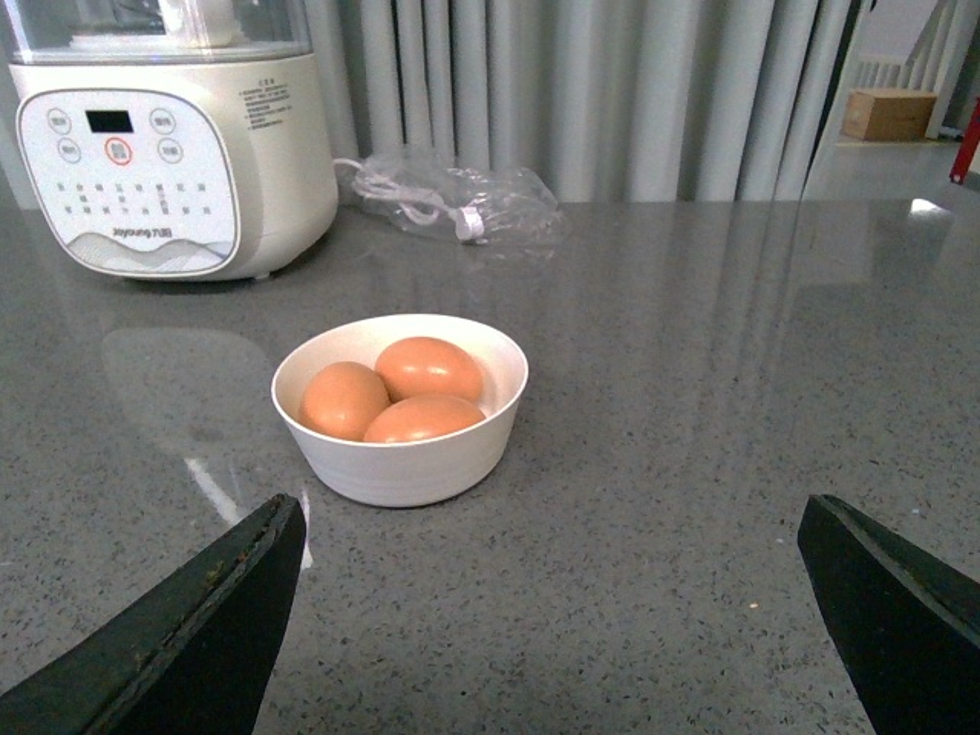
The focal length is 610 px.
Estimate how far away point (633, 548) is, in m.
0.25
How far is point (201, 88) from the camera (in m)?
0.40
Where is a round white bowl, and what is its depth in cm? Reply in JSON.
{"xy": [414, 473], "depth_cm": 24.7}
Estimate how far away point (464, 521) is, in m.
0.26
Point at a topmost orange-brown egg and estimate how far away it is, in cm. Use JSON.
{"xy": [417, 366], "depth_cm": 30.1}
